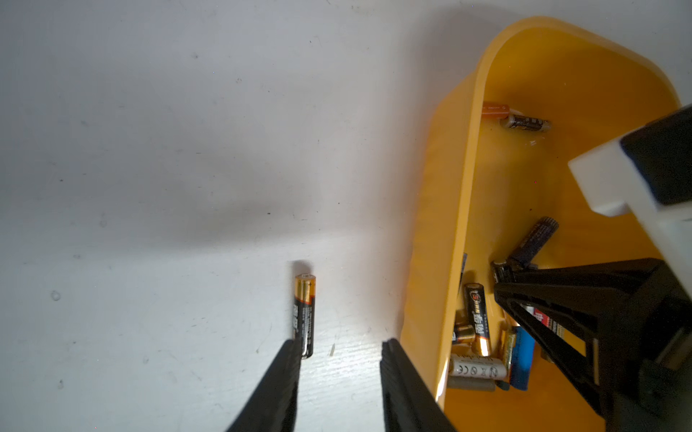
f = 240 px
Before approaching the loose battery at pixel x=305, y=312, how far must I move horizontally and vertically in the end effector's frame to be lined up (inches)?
left by 1.0 / down by 1.4
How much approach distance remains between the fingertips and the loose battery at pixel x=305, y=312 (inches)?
1.9
